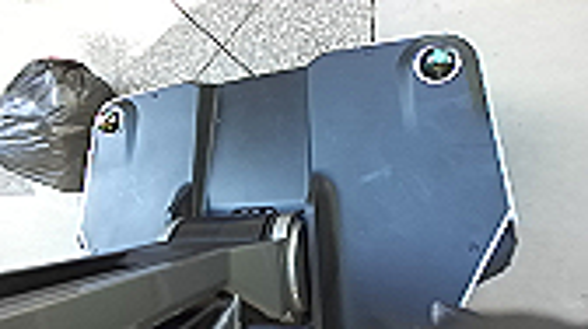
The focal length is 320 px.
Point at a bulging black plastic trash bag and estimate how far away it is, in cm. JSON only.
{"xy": [54, 96], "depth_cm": 74.4}
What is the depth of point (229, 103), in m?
0.555
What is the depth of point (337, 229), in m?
0.409
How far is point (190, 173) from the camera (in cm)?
50.9
